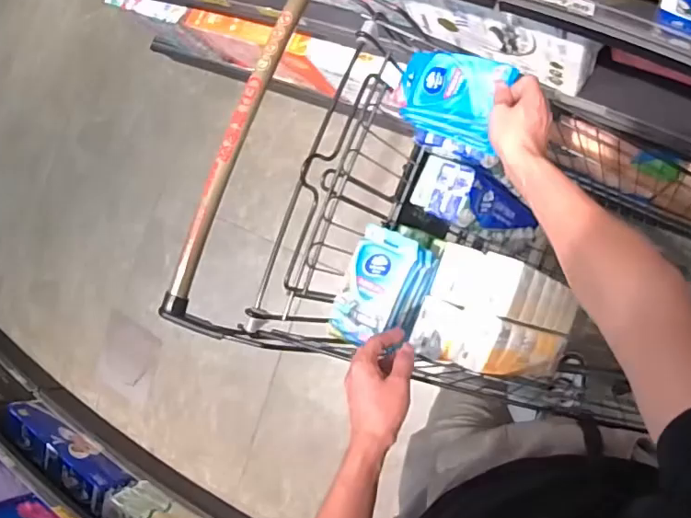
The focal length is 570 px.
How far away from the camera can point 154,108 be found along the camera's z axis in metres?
1.797

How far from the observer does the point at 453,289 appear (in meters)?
0.716

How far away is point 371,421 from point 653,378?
296mm

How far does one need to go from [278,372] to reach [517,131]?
3.968 ft

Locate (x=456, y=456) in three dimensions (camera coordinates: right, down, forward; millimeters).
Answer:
(130, 247, 668)

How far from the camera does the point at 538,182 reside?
498mm

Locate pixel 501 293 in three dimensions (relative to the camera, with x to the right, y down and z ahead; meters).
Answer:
(0.190, 0.043, 0.678)

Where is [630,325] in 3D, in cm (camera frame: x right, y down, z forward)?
(19.4, 4.8, 35.2)

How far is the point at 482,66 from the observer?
627mm

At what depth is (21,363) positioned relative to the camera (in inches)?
77.12

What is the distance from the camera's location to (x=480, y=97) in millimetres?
617

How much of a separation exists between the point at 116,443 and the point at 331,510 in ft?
4.900

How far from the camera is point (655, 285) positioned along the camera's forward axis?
13.78 inches

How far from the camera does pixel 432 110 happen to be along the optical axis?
0.668 meters

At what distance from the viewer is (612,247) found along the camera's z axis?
401 mm

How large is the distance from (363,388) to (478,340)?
19.6cm
